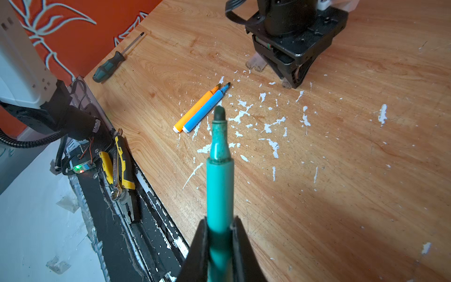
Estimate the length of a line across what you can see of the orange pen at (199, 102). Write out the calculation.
Physical span ≈ 12.2 cm
Opposite edges: (174, 131), (215, 85)
Apparent span = √((215 − 174)² + (131 − 85)²) = 62 px
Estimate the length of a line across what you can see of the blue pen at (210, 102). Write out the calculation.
Physical span ≈ 12.3 cm
Opposite edges: (184, 131), (230, 83)
Apparent span = √((230 − 184)² + (131 − 83)²) = 66 px
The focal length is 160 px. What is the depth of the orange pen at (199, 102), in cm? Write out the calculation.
Distance from the camera = focal length × physical span ÷ apparent span = 160 × 12.2 ÷ 62 = 31.5 cm
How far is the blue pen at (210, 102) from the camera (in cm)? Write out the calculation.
Distance from the camera = focal length × physical span ÷ apparent span = 160 × 12.3 ÷ 66 = 29.8 cm
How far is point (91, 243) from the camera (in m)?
0.272
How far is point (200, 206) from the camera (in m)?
0.236
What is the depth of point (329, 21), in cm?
16.7
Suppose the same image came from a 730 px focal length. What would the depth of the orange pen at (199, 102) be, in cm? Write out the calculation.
Distance from the camera = focal length × physical span ÷ apparent span = 730 × 12.2 ÷ 62 = 143.6 cm
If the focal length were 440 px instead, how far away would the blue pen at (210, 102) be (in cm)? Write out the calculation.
Distance from the camera = focal length × physical span ÷ apparent span = 440 × 12.3 ÷ 66 = 82.0 cm
